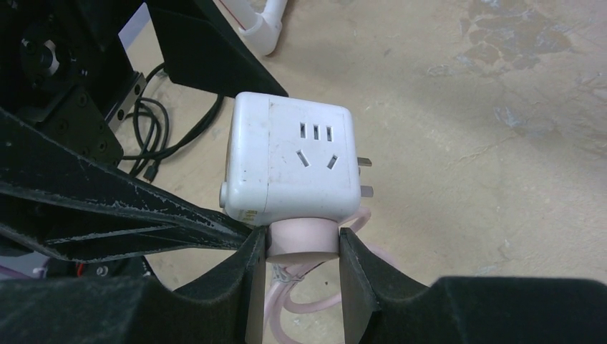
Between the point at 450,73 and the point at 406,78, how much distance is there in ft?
0.137

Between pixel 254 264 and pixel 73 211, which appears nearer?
pixel 254 264

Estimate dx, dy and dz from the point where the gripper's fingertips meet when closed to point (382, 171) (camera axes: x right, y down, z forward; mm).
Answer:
(72, -31, 149)

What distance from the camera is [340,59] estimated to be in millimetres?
361

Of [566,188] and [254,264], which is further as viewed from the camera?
[566,188]

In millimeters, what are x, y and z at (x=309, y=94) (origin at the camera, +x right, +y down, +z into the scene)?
(0, -95, 363)

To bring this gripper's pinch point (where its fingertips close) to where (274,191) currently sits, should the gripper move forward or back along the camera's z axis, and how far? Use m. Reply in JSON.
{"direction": "back", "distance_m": 0.024}

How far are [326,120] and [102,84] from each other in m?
0.119

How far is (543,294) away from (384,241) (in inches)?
9.84

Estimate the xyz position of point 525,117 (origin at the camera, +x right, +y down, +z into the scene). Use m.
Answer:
(0.182, -0.049, 0.259)

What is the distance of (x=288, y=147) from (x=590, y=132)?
0.249 m

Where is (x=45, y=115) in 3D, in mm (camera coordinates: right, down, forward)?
(-100, -23, 116)

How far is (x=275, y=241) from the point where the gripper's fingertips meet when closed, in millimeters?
20

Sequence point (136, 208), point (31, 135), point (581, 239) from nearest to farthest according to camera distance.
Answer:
point (31, 135) < point (136, 208) < point (581, 239)

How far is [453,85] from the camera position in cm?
29.4

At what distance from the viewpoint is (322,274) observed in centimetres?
29.0

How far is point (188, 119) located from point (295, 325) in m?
0.311

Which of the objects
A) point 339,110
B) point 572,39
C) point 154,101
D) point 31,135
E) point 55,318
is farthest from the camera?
point 154,101

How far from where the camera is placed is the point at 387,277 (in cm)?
8.3

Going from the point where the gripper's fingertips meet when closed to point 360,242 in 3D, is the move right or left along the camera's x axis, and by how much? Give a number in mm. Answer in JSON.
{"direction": "right", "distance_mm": 21}

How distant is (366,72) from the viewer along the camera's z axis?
1.114 ft

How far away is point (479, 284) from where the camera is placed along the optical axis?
3.4 centimetres

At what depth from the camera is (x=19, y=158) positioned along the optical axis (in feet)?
0.286

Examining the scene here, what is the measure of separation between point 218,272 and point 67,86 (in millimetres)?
105

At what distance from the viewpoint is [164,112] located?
45.7cm

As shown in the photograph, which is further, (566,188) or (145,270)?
(145,270)

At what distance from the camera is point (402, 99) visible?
1.024 ft
